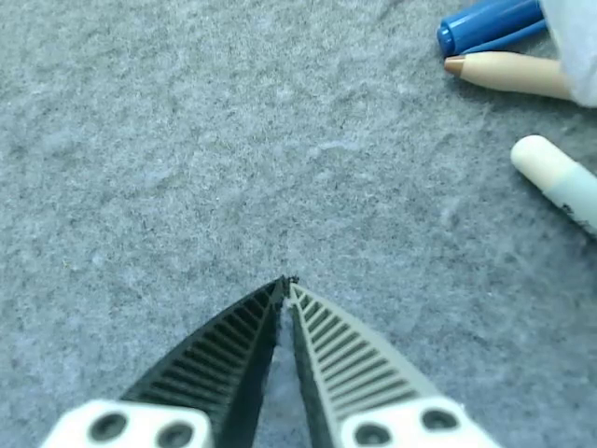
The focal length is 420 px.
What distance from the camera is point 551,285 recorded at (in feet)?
0.405

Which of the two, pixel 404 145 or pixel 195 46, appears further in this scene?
pixel 195 46

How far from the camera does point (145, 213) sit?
0.158 metres

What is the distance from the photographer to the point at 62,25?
17.9 centimetres

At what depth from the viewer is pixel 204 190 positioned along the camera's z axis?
0.153 metres

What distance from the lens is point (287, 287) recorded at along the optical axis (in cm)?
14.0

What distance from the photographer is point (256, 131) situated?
15.2 centimetres

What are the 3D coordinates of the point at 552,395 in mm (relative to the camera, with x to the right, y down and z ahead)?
(72, 49, 120)

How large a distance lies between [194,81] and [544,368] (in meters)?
0.151

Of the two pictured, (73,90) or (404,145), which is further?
(73,90)

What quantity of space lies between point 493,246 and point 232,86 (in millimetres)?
105

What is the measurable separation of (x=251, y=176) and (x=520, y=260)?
0.091m

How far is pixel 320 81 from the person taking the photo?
0.148m

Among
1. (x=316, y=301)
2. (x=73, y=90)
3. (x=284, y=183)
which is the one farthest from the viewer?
(x=73, y=90)

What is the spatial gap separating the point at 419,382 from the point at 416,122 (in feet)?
0.280

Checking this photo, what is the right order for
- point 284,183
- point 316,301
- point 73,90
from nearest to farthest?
point 316,301 → point 284,183 → point 73,90

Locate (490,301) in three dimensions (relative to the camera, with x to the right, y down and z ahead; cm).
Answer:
(5.7, 2.3, 12.7)

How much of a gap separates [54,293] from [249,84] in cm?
10.9

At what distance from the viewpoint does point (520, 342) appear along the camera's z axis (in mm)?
123

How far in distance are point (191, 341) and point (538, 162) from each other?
10.7 cm

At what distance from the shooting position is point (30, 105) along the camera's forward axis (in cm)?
17.7

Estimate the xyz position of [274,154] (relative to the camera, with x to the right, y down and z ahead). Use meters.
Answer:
(-0.008, -0.024, 0.149)

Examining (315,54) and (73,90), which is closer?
(315,54)
